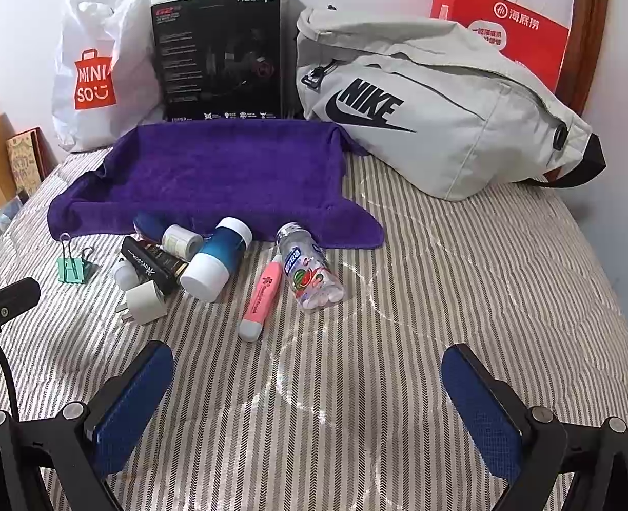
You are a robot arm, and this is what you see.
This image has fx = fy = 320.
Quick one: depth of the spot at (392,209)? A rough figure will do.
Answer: 14 inches
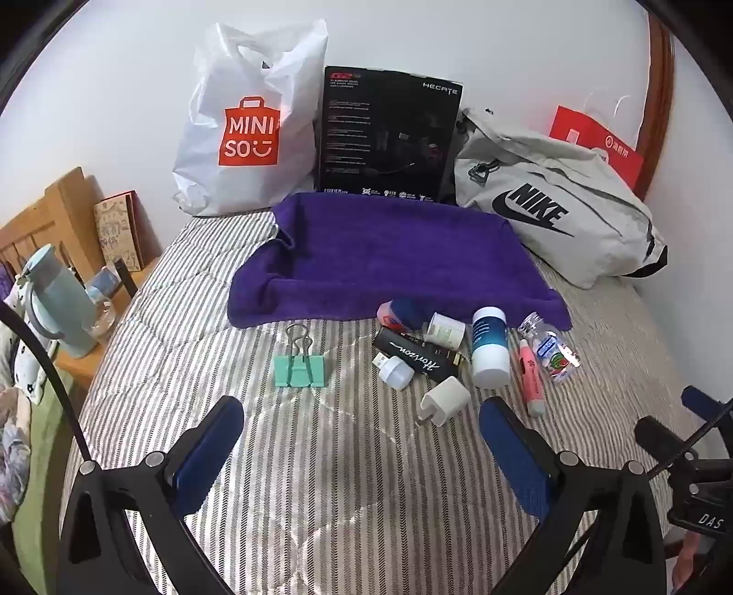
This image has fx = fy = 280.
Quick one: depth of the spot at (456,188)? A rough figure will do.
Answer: 17 inches
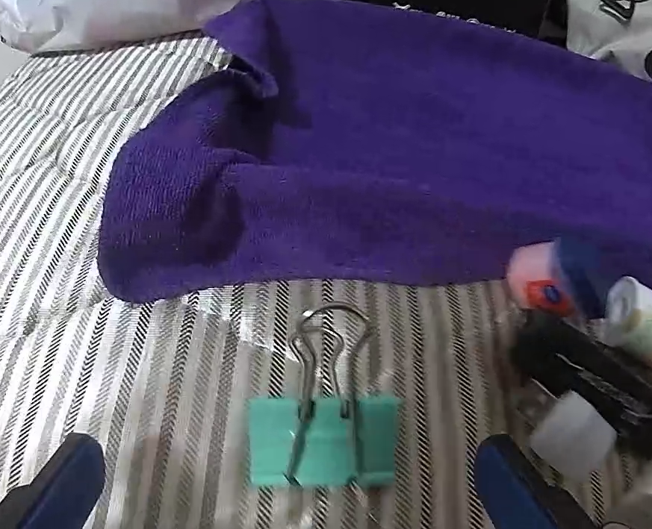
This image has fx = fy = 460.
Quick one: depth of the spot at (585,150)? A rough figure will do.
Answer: 10 inches
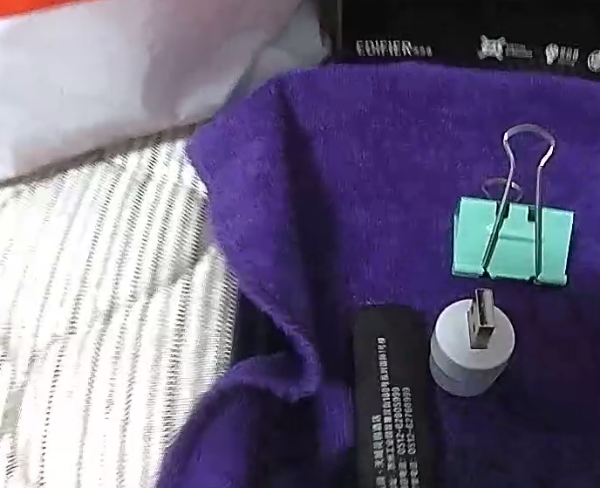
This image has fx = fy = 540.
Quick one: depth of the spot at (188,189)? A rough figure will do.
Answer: 9 inches
